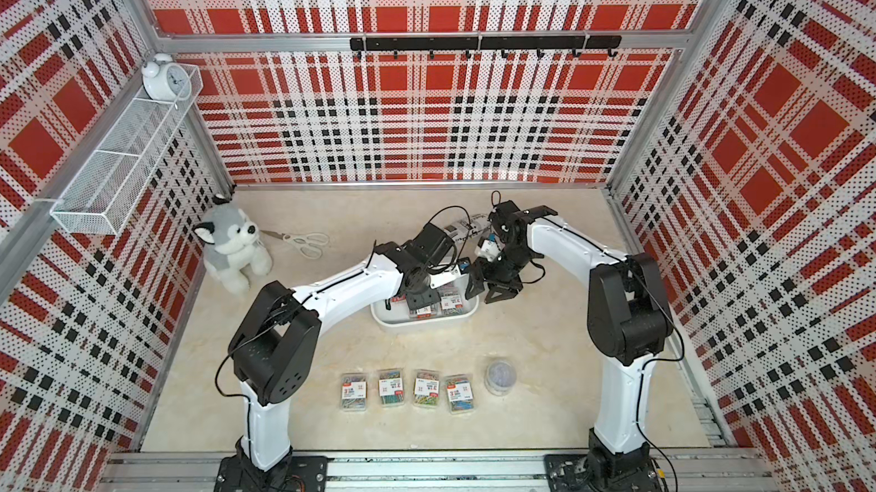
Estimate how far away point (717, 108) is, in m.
0.876
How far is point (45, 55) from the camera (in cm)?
65.0
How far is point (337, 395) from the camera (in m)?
0.838
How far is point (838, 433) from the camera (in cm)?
63.5
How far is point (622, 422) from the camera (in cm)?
61.1
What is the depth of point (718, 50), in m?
0.868
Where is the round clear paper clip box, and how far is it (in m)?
(500, 374), 0.846 m
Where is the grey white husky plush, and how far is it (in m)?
(235, 254), 0.936 m
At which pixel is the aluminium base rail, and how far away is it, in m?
(440, 476), 0.762 m
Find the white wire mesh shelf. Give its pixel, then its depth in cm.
(101, 196), 69.8 cm
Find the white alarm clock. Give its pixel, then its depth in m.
(163, 79), 0.810 m
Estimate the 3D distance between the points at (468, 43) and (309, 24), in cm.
35.4
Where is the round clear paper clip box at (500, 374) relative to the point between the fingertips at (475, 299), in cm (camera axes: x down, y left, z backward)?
14.0, -3.7, 8.6
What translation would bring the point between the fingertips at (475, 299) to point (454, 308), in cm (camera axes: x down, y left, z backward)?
2.4, 4.7, -1.4
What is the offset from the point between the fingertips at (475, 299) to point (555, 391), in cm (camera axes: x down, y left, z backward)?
18.2, -15.6, 7.1
